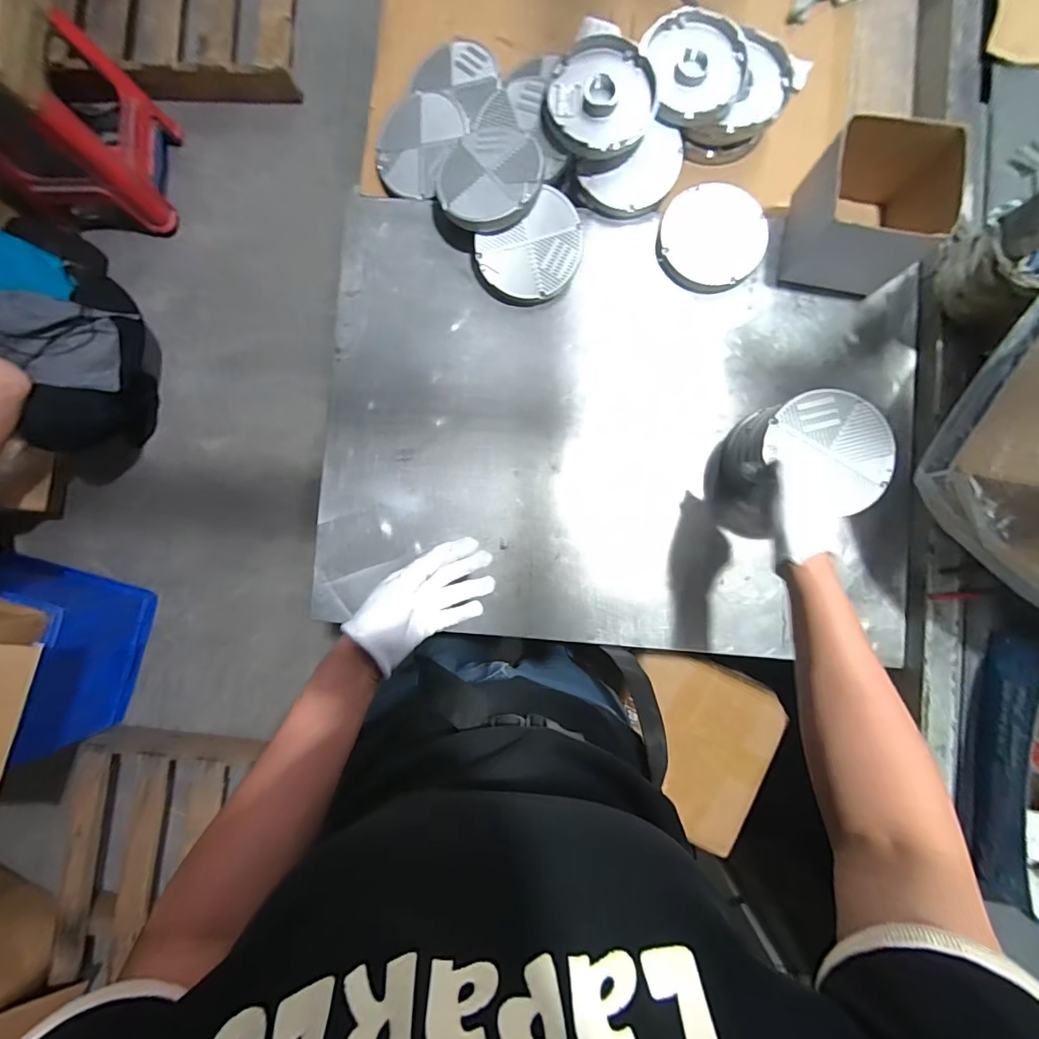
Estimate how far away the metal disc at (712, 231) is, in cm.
63.1
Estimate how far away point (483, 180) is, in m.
0.602
